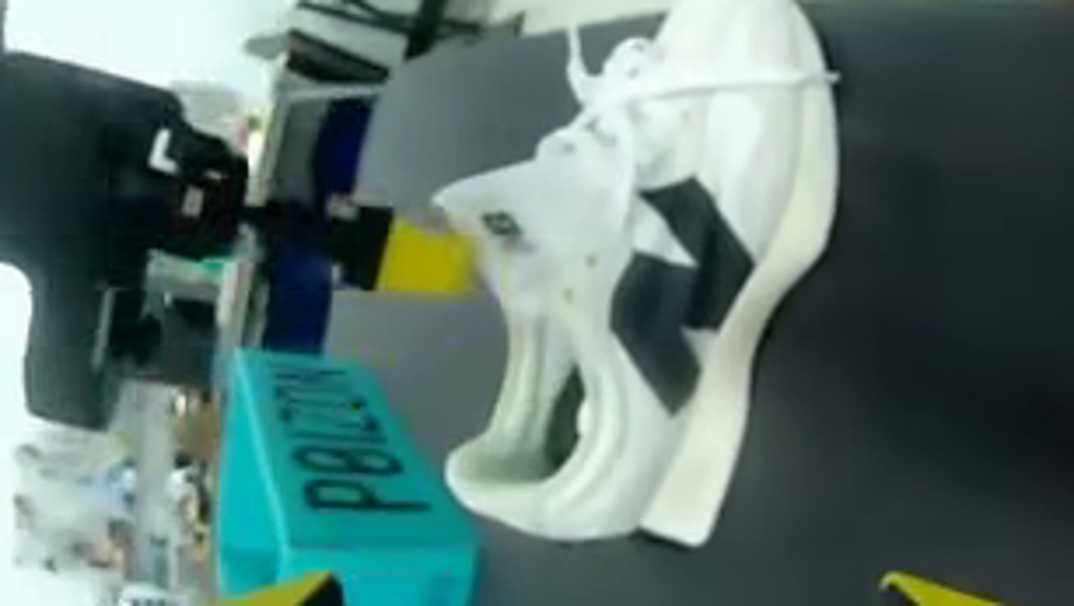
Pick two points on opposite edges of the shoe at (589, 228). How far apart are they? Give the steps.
Real span ≈ 14.8 cm
Edges: (465, 179), (777, 303)
Span in pixels = √((777 - 465)² + (303 - 179)²) = 336 px
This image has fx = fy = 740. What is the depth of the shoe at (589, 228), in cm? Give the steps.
Depth = focal length × real span / span in pixels = 740 × 14.8 / 336 = 32.6 cm
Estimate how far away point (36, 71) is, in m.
0.166
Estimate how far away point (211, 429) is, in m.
2.521
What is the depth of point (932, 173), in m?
0.283
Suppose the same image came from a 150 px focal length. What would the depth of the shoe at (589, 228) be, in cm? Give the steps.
Depth = focal length × real span / span in pixels = 150 × 14.8 / 336 = 6.6 cm
